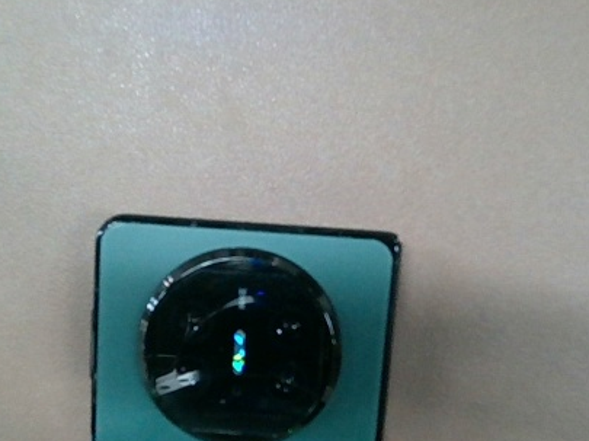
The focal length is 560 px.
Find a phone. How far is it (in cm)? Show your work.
Position in the image: (245, 334)
Edges: (94, 418), (380, 433)
Span in pixels = sqrt((380 - 94)**2 + (433 - 418)**2) = 286 px
Real span ~ 6.9 cm
Distance = focal length * real span / span in pixels = 560 * 6.9 / 286 = 13.5 cm
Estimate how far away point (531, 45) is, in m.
0.134
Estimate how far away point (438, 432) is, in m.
0.146
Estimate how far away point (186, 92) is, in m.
0.138
